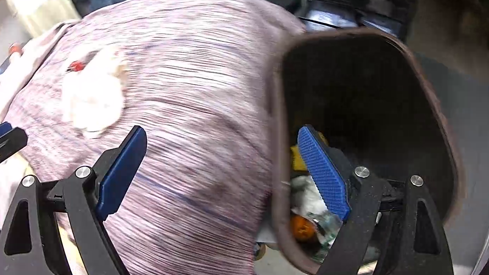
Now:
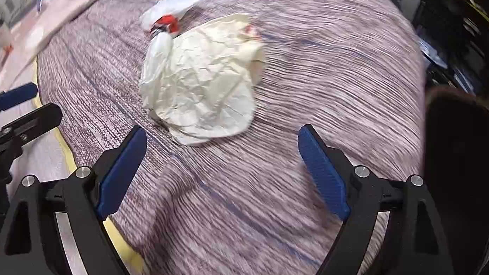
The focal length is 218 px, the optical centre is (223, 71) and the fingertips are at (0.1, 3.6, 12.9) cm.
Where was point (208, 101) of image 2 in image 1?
[98, 106]
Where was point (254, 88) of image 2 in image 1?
[124, 90]
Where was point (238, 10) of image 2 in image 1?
[116, 43]
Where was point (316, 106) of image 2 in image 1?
[150, 83]
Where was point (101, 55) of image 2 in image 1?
[41, 102]
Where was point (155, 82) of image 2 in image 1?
[69, 106]
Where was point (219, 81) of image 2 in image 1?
[102, 91]
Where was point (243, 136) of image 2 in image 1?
[120, 121]
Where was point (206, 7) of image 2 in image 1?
[99, 49]
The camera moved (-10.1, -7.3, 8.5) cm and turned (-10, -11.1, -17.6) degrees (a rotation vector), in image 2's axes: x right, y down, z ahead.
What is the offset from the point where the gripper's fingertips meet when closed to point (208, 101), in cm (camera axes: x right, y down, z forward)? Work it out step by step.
Match in image 1: (98, 106)
Lens distortion: large, but it mostly cancels out here
Corrected for the turn = (98, 106) rotated by (10, 11.1, 17.6) degrees = (150, 37)
Disparity in y = 37 − 101 = -64 px
Pixels from centre = 37 − 71 = -34 px
Depth = (focal length × move down − pixels from centre × move ahead) ÷ disparity = (218 × (-7.3) − (-34) × 8.5) ÷ (-64) = (-1591.4 − (-289)) ÷ (-64) = -1302.4 ÷ (-64) = 20.4 cm
Right of the camera = (x − centre x) × depth ÷ focal length = (208 − 223) × 20.4 ÷ 218 = -1.4 cm
Down from the camera = (y − centre y) × depth ÷ focal length = (101 − 71) × 20.4 ÷ 218 = 2.8 cm
Offset = (right, down, depth) − fingertips = (-1.4, 2.8, 20.4) − (0.1, 3.6, 12.9) = (-1.5, -0.8, 7.5) cm
If I closed now, would that point be between the fingertips? no
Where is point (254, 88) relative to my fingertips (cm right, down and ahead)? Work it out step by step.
Match in image 1: (124, 90)
Lens distortion: too large to triangulate
Estimated depth ≈ 20.7 cm
Right of the camera = (x − centre x) × depth ÷ focal length = (254 − 223) × 20.7 ÷ 218 = 2.9 cm
Down from the camera = (y − centre y) × depth ÷ focal length = (88 − 71) × 20.7 ÷ 218 = 1.6 cm
Offset = (right, down, depth) − fingertips = (2.9, 1.6, 20.7) − (0.1, 3.6, 12.9) = (2.8, -2.0, 7.8) cm
If I closed now, would that point be between the fingertips? no
